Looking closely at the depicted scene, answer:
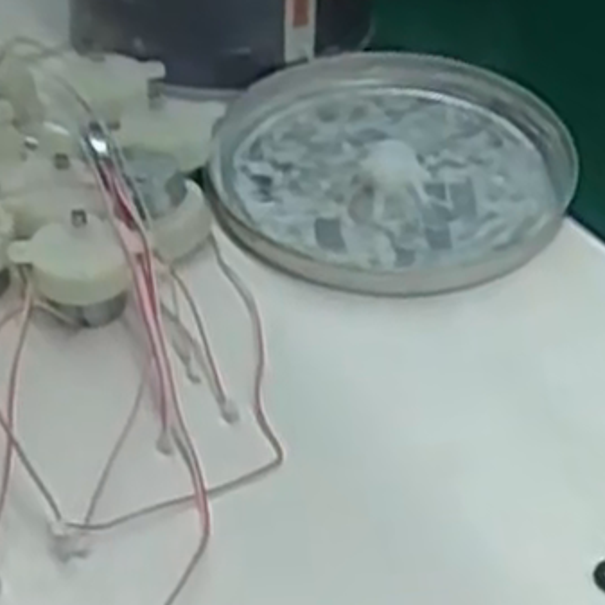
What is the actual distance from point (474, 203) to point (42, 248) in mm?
153

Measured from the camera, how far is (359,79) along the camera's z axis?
51.8cm

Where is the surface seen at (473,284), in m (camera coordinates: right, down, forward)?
(0.056, -0.006, 0.440)

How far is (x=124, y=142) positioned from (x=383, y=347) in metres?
0.12

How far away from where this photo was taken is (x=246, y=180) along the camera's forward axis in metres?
0.48

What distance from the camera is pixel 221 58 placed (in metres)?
0.49

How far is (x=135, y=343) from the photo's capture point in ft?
1.40

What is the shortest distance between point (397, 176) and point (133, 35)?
11.2 cm

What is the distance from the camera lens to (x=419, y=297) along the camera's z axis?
1.421ft

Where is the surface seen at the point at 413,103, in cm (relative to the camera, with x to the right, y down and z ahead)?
(4.3, -7.7, 51.2)

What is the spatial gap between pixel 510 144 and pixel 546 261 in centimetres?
6.8

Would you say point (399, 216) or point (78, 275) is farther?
point (399, 216)

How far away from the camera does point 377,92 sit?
1.692 feet

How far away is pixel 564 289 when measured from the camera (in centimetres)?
43.5

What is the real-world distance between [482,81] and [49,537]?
0.843ft

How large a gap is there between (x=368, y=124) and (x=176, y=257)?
0.11m

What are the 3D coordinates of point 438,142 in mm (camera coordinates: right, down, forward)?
(51, -60, 496)

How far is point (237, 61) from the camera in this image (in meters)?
0.49

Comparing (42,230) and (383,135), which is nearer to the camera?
(42,230)

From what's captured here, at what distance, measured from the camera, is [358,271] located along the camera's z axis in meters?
0.43
